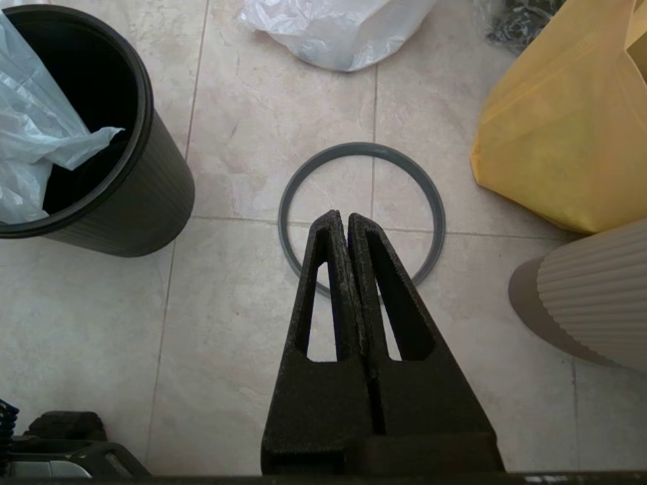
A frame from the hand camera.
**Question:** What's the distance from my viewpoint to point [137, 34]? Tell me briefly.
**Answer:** I'd estimate 71.6 centimetres.

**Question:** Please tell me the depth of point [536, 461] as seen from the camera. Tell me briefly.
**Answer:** 60.4 centimetres.

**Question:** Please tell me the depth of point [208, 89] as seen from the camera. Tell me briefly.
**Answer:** That's 70.3 centimetres.

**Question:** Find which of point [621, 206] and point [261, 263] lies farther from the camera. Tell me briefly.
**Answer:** The more distant is point [261, 263].

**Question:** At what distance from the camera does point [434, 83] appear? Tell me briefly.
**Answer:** Somewhere near 70.9 centimetres.

